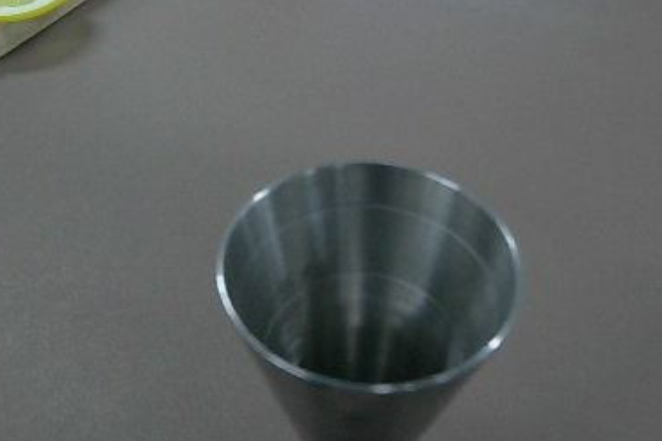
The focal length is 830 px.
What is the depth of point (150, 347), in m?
0.252
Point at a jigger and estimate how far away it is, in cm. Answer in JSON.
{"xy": [369, 276], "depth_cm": 15.3}
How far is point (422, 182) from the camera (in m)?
0.146
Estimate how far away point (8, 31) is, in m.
0.357
